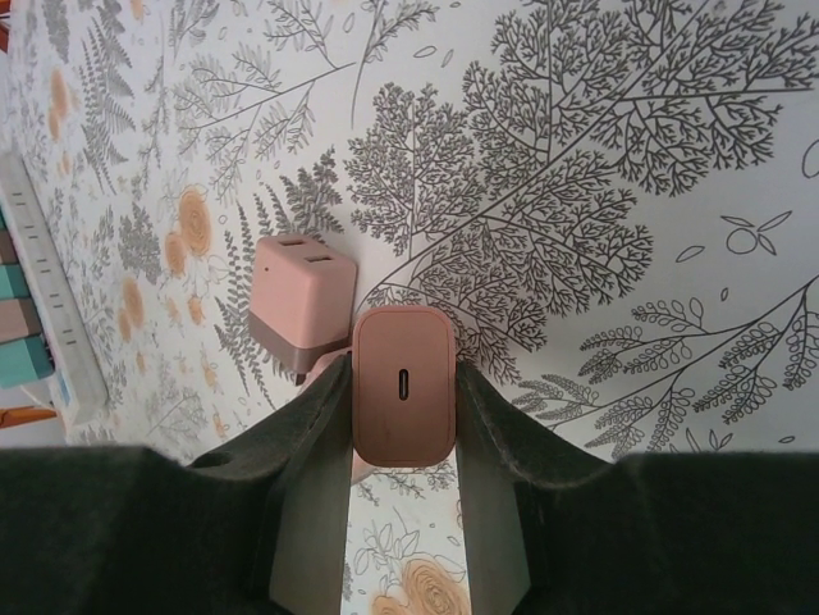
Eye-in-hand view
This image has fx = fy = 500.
[INFO] range to the pink plug at (403, 385) from gripper tips: 0.016 m
